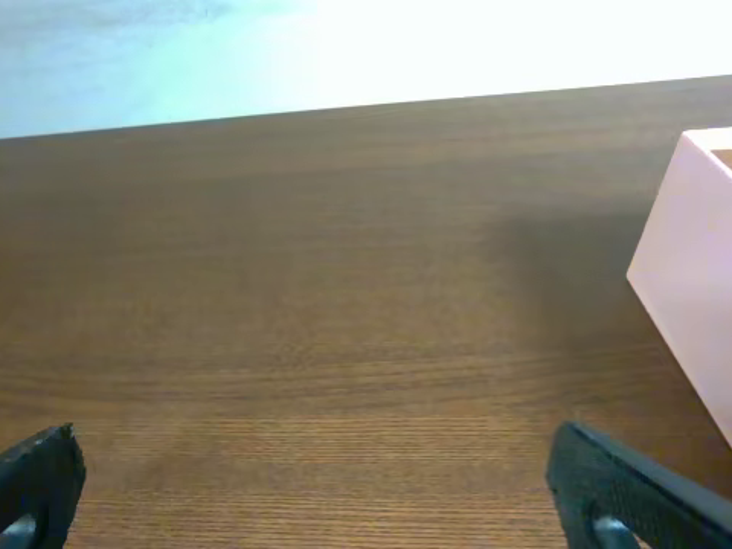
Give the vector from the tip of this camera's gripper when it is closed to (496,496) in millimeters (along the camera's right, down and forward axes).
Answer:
(70, 70, 142)

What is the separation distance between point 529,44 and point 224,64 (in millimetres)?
342

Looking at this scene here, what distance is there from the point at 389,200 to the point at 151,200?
22.8 cm

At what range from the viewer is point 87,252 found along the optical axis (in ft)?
1.32

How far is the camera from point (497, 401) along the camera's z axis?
275 millimetres

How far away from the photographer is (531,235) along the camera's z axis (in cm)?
38.5

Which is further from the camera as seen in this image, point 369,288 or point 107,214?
point 107,214

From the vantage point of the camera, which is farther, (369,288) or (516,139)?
(516,139)

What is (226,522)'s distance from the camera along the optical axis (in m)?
0.23

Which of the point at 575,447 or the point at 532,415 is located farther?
the point at 532,415

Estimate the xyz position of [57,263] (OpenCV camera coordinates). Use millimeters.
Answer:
(-260, -10, 393)

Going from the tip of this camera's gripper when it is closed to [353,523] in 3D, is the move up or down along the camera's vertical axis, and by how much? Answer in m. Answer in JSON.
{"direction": "down", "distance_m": 0.081}

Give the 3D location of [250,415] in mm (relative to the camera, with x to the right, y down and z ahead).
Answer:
(-65, 79, 273)

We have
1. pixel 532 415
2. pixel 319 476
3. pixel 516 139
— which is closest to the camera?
pixel 319 476

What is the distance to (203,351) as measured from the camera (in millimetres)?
311

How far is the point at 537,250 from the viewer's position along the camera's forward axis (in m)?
0.37

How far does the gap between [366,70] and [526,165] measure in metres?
0.22

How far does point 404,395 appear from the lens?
0.920ft

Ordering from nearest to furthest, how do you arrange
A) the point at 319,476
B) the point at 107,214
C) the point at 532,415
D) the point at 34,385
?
the point at 319,476
the point at 532,415
the point at 34,385
the point at 107,214

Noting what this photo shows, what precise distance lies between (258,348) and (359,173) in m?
0.22

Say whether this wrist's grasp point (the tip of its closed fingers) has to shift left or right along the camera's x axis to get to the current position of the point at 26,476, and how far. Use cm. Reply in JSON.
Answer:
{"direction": "left", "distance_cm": 4.4}

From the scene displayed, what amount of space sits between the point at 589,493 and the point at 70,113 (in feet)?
2.27

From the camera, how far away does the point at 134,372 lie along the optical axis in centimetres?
29.9

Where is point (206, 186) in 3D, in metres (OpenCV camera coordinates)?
(-0.157, -0.086, 0.473)

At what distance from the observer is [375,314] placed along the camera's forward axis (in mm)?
329

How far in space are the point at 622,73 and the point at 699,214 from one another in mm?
397

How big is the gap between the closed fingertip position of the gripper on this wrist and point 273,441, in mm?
180
